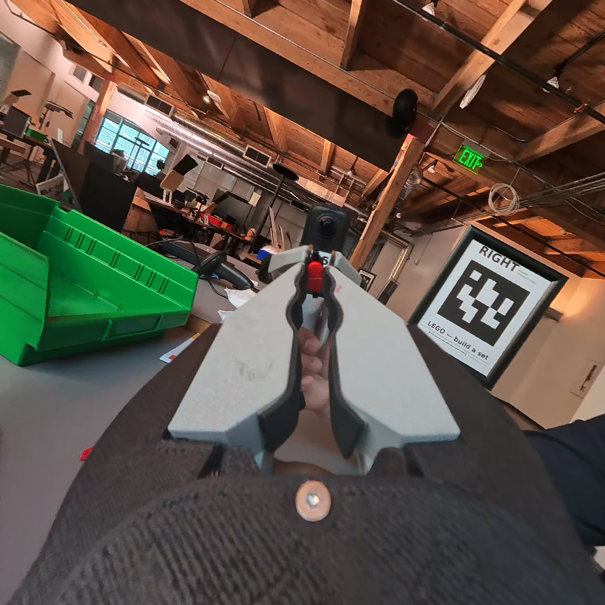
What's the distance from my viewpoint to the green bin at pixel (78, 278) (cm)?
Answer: 47.6
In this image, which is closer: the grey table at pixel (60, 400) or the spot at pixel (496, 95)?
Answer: grey table at pixel (60, 400)
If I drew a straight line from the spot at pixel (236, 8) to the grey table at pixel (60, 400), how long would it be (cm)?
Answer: 474.2
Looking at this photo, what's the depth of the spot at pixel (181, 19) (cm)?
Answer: 344.7
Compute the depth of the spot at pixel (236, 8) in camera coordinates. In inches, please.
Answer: 133.5
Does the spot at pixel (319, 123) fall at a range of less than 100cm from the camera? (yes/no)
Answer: No.
